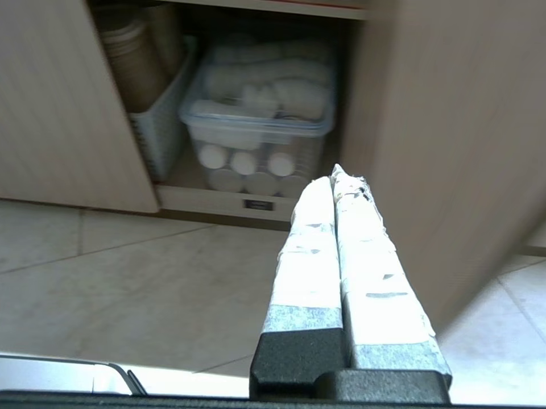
Q: Say how far the point at (257, 322) is from the point at (60, 349). Measure in mm. A rough figure will do. Use a full sentence.
A: Measured point to point, the point at (257, 322) and the point at (60, 349) are 380 millimeters apart.
Q: In terms of depth, which comes first from the camera: the point at (103, 141) or the point at (157, 166)? Use a full sentence.
A: Of the two, the point at (103, 141) and the point at (157, 166), the one nearest the camera is the point at (103, 141).
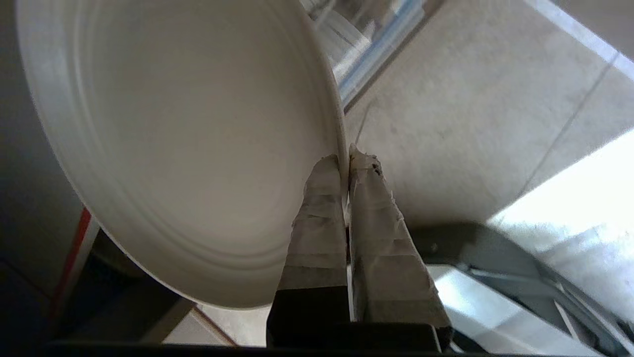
Q: Say how far the point at (144, 133) is from the point at (249, 288). Measure in mm. A rough figure will do. Use a full sentence.
A: Measured point to point, the point at (144, 133) and the point at (249, 288) are 116 millimeters apart.
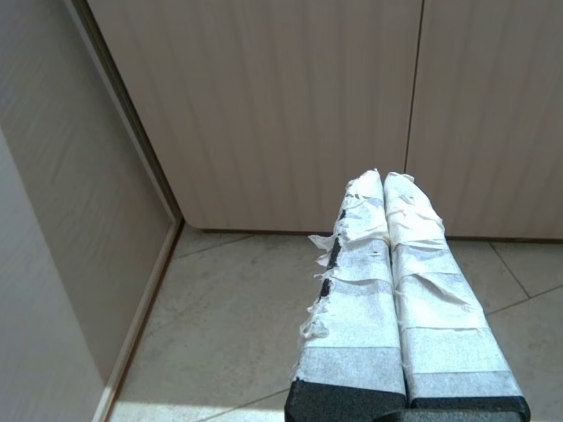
Q: Say how far the point at (557, 144) is from the point at (299, 171). Measure in mm. A rough figure will do. Use a full sentence.
A: Measured point to point, the point at (557, 144) and the point at (299, 171) are 411 millimeters apart.
